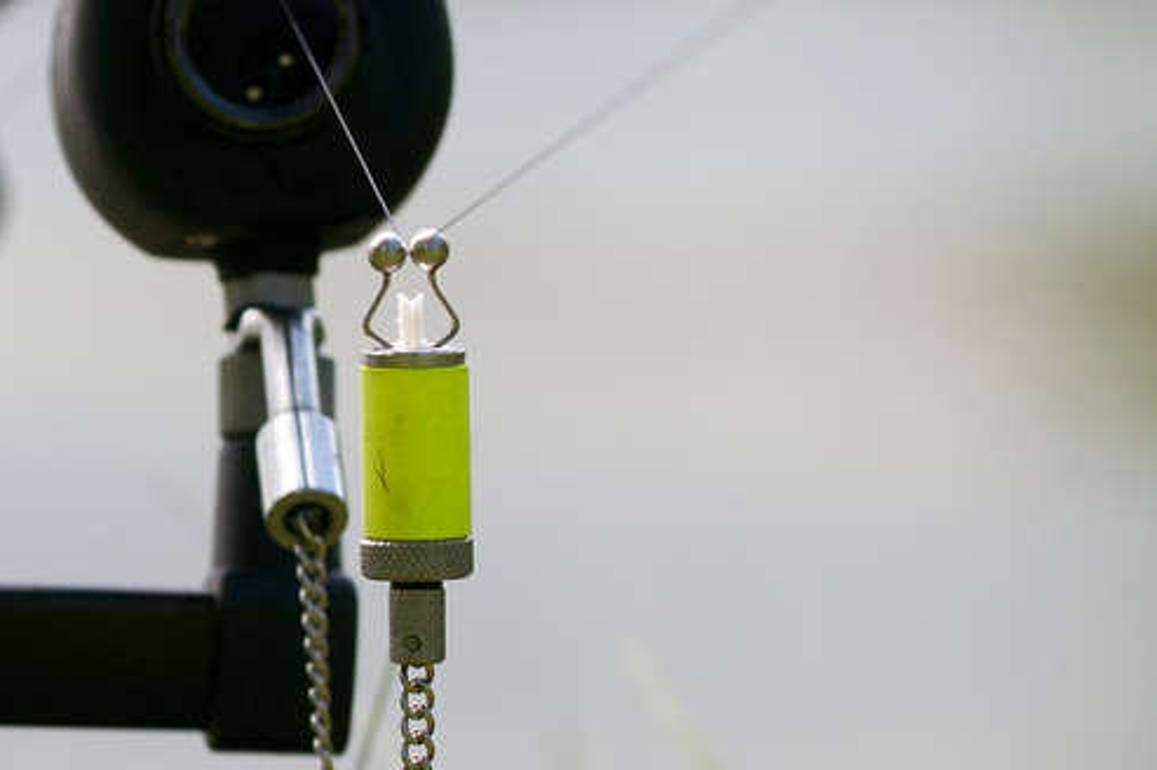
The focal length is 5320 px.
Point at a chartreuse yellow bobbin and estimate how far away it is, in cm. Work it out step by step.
Position in the image: (416, 447)
Endpoints: (411, 350), (421, 541)
Span in the image = sqrt((421 - 411)^2 + (541 - 350)^2) = 191 px
Actual span ≈ 2.6 cm
Distance from the camera = focal length * actual span / span in the image = 5320 * 2.6 / 191 = 72.4 cm
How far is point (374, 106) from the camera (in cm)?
86.6
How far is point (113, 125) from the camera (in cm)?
87.5
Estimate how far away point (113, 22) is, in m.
0.872
